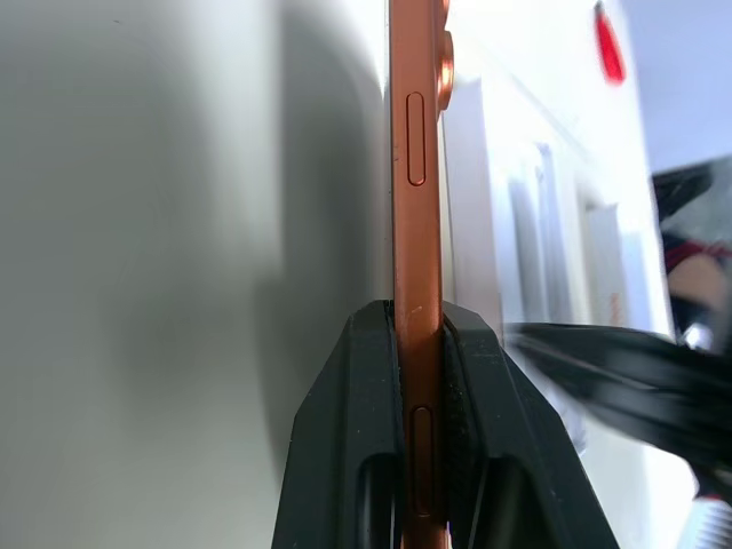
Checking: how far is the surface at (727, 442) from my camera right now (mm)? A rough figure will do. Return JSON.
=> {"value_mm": 124}
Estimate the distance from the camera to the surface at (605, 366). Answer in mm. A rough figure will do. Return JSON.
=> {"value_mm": 132}
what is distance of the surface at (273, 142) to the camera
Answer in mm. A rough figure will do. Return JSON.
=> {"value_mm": 113}
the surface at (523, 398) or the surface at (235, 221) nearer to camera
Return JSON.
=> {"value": "surface at (523, 398)"}
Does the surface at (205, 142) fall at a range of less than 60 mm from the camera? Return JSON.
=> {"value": false}
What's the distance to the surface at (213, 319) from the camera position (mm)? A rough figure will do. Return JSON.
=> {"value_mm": 93}
